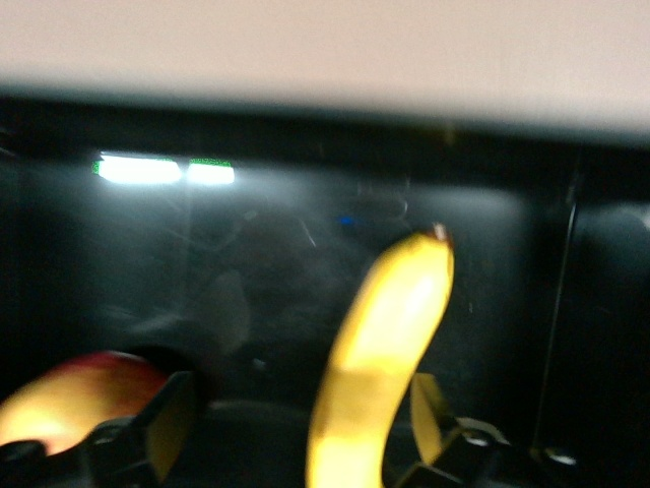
Depth comparison of pixel (304, 326) and the banana at (387, 347): the farther is pixel (304, 326).
In this image, the depth of the apple at (75, 403) is roughly 15.8 centimeters.
In this photo, of pixel (175, 426) and pixel (336, 34), the one closer to the camera is pixel (175, 426).
Of the two, pixel (234, 313) and pixel (367, 440), the one nearest the camera is pixel (367, 440).
From where the picture was taken, pixel (256, 145) is about 17.5 centimeters away.
The actual distance between the apple at (75, 403) and the banana at (387, 347) is close to 12.9 centimeters.
The depth of pixel (583, 68) is 17.7 centimeters.
The estimated distance from pixel (367, 440) to pixel (583, 68) is 19.1 centimeters.
